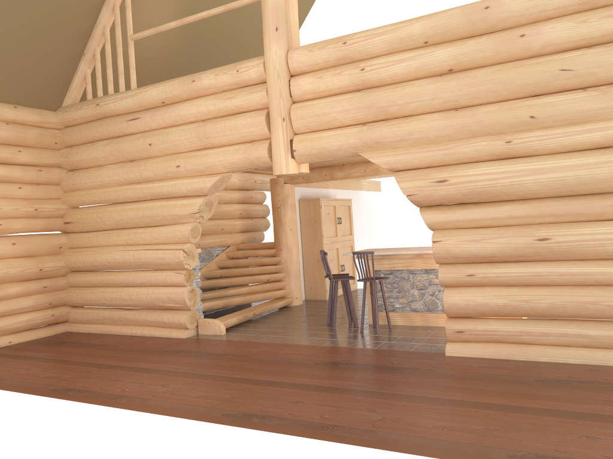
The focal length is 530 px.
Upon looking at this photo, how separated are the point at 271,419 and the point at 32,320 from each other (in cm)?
684

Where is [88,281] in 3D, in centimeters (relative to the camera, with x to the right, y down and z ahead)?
(-421, 100, 1028)

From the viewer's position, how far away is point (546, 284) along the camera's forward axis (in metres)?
6.41

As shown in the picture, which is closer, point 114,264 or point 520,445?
point 520,445

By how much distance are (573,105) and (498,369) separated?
10.4 ft

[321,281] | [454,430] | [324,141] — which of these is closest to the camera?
[454,430]

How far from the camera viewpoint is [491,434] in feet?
14.3

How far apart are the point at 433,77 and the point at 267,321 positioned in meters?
5.51

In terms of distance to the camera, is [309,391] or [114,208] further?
[114,208]

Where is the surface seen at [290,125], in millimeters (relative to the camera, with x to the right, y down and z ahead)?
(-240, -1568, 8017)

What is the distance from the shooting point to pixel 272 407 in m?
5.34

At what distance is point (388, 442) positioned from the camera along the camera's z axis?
4331mm

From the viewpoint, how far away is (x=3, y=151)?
9.53 metres

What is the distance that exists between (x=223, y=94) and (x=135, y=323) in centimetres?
446

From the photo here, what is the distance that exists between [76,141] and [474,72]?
7626 mm

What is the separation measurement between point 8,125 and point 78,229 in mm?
2284

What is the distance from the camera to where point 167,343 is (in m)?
8.80

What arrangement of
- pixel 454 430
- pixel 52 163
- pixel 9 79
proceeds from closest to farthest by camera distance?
pixel 454 430 < pixel 9 79 < pixel 52 163

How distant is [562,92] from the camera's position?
20.6 feet

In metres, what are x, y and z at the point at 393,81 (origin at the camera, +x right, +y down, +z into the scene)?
(1.19, -2.05, 7.33)

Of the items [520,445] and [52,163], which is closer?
[520,445]

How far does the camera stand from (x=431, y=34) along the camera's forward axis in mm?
6957

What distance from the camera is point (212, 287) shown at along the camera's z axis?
36.8 ft
